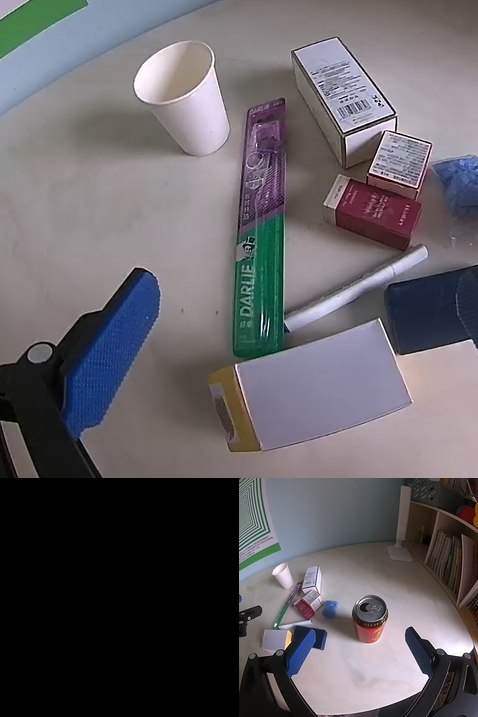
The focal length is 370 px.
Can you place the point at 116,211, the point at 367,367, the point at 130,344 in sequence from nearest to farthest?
1. the point at 130,344
2. the point at 367,367
3. the point at 116,211

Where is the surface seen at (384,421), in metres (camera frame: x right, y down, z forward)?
(0.087, 0.123, 0.210)

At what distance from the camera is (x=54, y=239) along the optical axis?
1.095 ft

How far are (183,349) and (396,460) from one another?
165 mm

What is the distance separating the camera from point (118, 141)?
1.181 feet

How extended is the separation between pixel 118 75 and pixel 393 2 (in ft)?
1.14

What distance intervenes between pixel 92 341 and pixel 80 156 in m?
0.33

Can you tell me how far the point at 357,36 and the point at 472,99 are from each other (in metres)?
0.14

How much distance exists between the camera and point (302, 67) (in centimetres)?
27.8

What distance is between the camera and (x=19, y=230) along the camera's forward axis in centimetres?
35.2

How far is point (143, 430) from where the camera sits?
0.810 feet

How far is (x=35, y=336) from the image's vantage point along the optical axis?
299 millimetres

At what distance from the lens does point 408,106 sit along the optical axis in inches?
11.53

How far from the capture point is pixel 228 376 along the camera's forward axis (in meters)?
0.21

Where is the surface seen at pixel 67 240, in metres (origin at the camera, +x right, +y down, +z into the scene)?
(-0.164, 0.007, 0.329)

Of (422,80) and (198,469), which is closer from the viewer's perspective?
(198,469)

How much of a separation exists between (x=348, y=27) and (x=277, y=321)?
0.32 metres

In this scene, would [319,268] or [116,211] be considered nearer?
[319,268]

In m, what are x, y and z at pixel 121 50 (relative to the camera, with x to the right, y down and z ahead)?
(-0.165, -0.237, 0.431)

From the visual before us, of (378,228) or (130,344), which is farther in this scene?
(378,228)

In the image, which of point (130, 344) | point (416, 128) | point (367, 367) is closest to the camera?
point (130, 344)

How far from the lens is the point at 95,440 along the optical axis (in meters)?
0.25

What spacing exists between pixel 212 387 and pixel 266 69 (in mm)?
296
